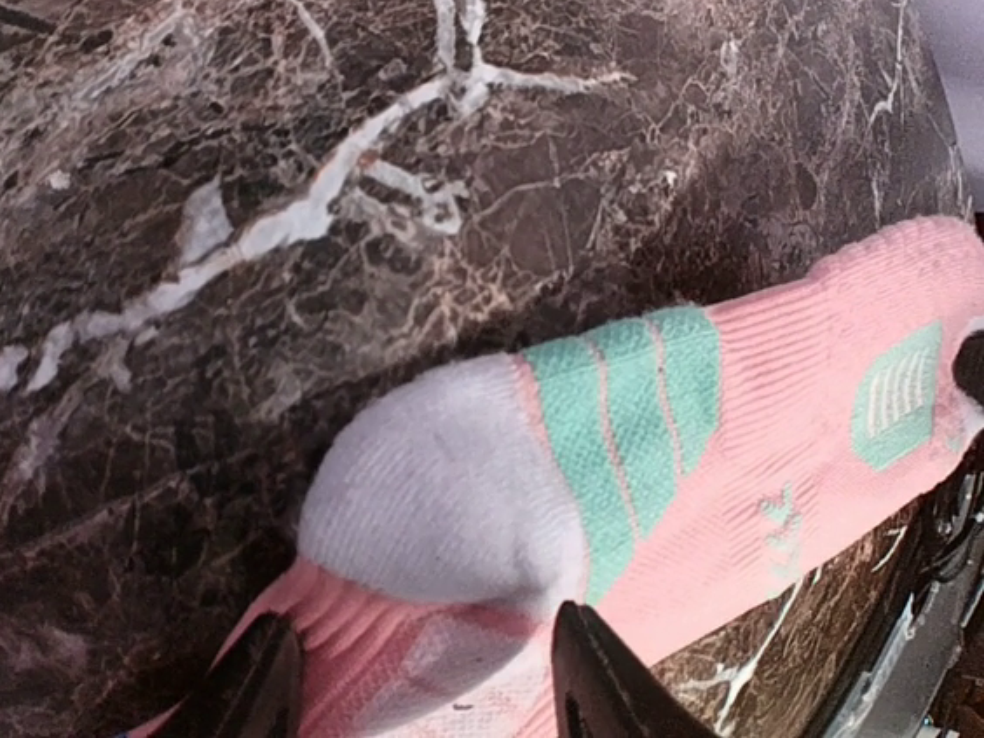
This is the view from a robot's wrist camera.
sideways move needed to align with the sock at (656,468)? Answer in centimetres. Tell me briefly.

Just about 4.7 centimetres right.

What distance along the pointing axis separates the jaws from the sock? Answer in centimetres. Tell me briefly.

2.8 centimetres in the pointing direction.

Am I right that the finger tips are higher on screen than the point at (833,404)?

No.

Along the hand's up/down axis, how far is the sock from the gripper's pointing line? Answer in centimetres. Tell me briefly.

Roughly 1.4 centimetres up.

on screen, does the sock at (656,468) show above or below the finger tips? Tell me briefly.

In the shot, the sock at (656,468) is above the finger tips.

